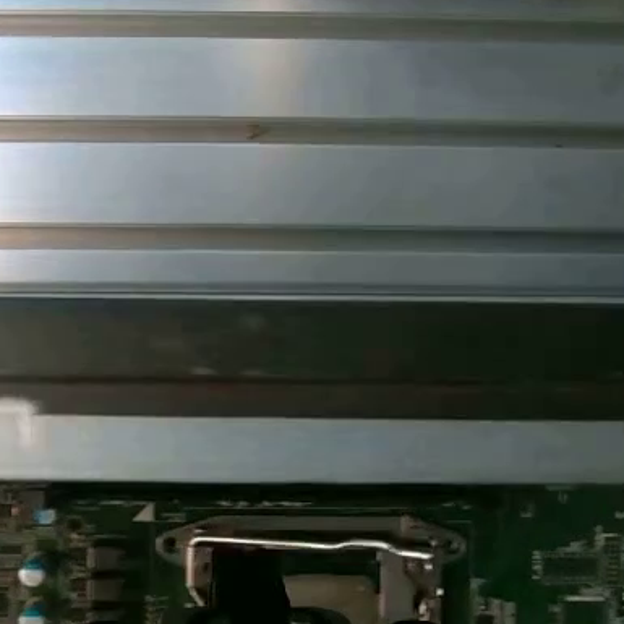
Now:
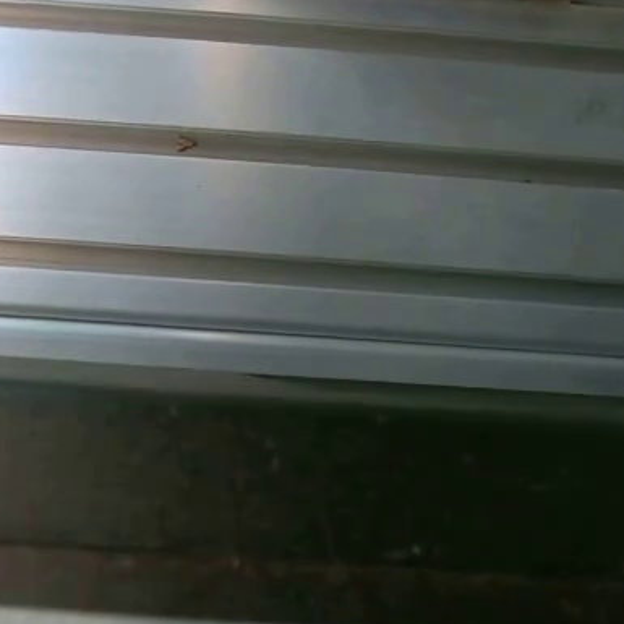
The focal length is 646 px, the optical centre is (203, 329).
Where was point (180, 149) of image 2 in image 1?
[249, 137]
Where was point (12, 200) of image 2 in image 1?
[106, 188]
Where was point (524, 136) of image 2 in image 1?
[553, 108]
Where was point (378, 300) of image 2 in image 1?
[429, 259]
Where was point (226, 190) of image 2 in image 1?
[292, 169]
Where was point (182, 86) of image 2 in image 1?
[250, 80]
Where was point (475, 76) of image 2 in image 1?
[508, 56]
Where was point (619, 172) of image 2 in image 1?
out of view
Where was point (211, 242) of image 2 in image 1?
[282, 216]
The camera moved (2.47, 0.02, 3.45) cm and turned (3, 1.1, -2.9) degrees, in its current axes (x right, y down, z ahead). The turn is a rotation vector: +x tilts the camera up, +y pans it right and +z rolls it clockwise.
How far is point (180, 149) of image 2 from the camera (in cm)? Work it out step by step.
Same point in image 1: (249, 137)
Lens distortion: small
With the camera's turn undone = (249, 137) rotated by (-3, -1.1, 2.9) degrees = (245, 176)
Shift in x = 245 − 180 = 65 px
Pixels from centre = 245 − 203 = 42 px
Depth = (focal length × move right − pixels from centre × move ahead) / shift = (646 × 2.47 − 42 × 3.45) / 65 = (1595.62 − 144.9) / 65 = 1450.72 / 65 = 22.3 cm
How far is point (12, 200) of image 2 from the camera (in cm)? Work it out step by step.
Same point in image 1: (106, 188)
Lens distortion: small
With the camera's turn undone = (106, 188) rotated by (-3, -1.1, 2.9) degrees = (101, 218)
Shift in x = 101 − 12 = 89 px
Pixels from centre = 101 − 203 = -102 px
Depth = (focal length × move right − pixels from centre × move ahead) / shift = (646 × 2.47 − (-102) × 3.45) / 89 = (1595.62 − (-351.9)) / 89 = 1947.52 / 89 = 21.9 cm
